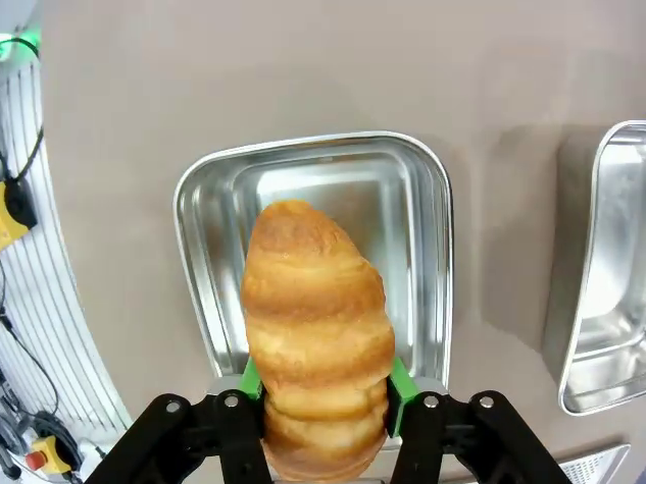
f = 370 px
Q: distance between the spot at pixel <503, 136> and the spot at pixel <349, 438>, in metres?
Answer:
0.180 m.
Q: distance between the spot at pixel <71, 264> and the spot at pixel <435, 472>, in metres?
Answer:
0.295 m.
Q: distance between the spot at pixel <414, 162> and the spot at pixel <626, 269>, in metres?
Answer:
0.190 m.
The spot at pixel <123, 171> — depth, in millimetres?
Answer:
224 mm.
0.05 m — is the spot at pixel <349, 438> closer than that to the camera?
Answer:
No.
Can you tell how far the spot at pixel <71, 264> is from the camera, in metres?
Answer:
0.253 m.
